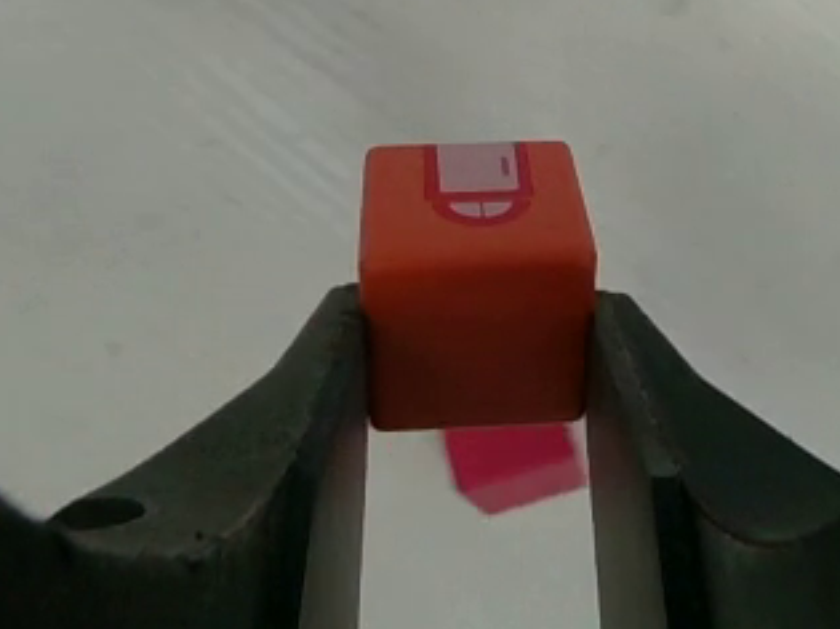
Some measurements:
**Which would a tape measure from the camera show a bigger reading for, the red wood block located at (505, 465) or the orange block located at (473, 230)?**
The red wood block.

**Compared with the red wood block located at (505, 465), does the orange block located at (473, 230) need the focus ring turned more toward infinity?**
No.

